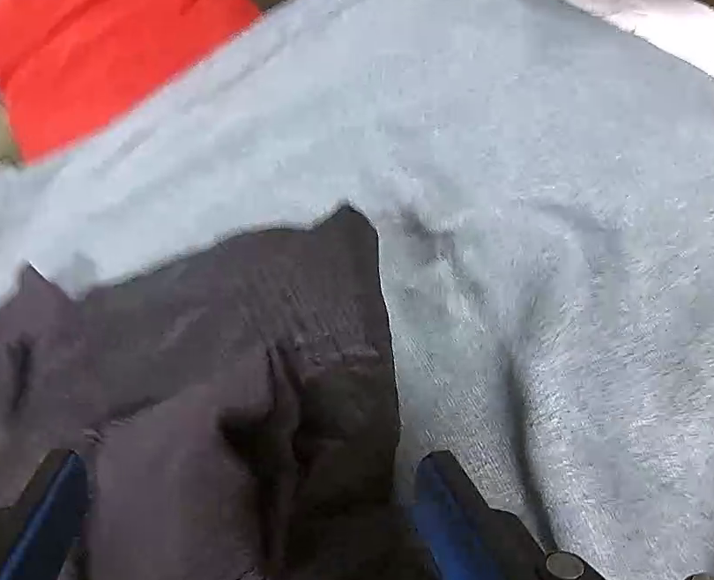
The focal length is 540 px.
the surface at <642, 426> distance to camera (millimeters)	162
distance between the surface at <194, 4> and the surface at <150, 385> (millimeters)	588
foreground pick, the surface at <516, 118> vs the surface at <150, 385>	surface at <150, 385>
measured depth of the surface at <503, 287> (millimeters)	219
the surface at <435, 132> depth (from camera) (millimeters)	301
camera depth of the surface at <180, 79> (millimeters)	567
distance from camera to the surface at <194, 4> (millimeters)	626
